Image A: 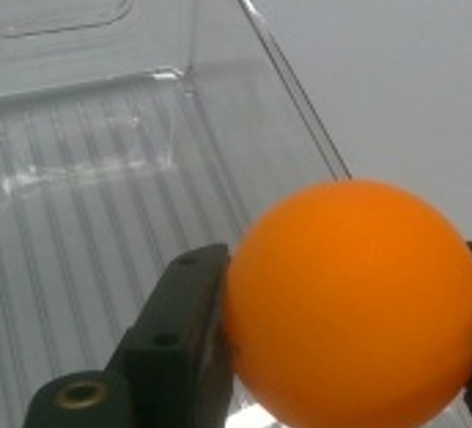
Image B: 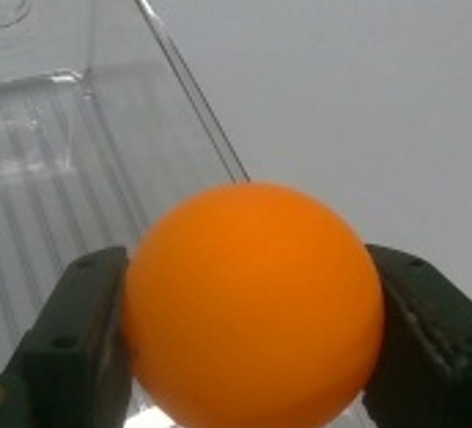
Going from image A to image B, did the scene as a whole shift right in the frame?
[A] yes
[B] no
B
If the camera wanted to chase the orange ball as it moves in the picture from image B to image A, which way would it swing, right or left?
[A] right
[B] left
A
